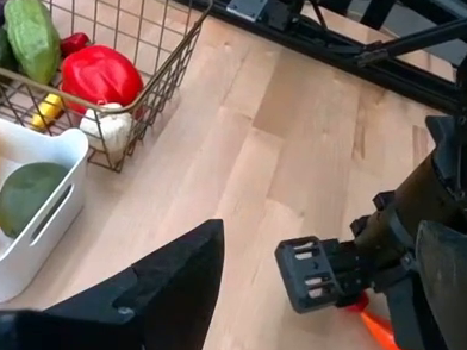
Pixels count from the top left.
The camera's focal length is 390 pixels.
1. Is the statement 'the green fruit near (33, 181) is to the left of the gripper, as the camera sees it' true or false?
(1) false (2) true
2
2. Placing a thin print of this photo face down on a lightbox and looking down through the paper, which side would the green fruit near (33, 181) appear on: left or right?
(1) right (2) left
1
